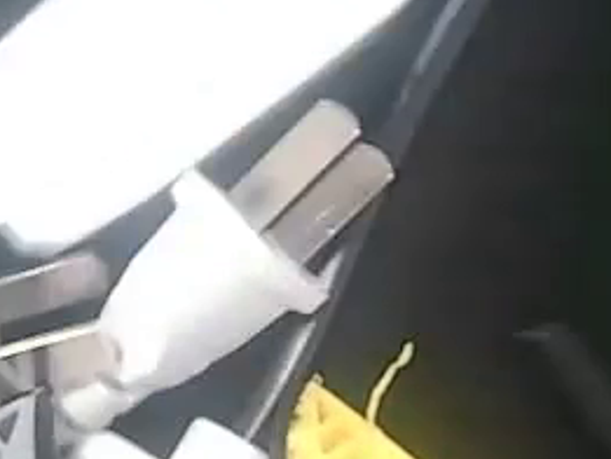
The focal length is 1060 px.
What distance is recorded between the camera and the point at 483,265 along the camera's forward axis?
0.131 meters

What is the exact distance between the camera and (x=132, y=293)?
0.118 meters

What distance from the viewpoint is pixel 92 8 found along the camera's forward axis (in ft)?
0.352

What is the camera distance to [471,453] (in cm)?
13.2

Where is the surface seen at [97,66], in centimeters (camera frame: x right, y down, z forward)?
(-2.1, -1.7, 10.7)

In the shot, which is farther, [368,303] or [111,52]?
[368,303]

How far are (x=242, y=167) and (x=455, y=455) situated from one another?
4.3 cm

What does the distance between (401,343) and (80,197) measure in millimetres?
44

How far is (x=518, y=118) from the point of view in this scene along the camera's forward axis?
0.432ft

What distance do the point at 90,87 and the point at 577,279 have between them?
0.063 meters

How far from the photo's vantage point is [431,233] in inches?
5.11

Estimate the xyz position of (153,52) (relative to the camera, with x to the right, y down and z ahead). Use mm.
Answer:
(-15, -18, 108)

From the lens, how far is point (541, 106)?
5.21 inches

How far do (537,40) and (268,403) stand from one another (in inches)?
2.09

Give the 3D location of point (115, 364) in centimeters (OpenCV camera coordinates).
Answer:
(-2.1, 1.5, 11.9)

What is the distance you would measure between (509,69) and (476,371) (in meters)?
0.036

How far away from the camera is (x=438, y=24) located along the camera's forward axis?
0.426 feet

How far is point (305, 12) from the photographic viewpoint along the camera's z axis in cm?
11.0

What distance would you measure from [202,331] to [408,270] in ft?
0.088
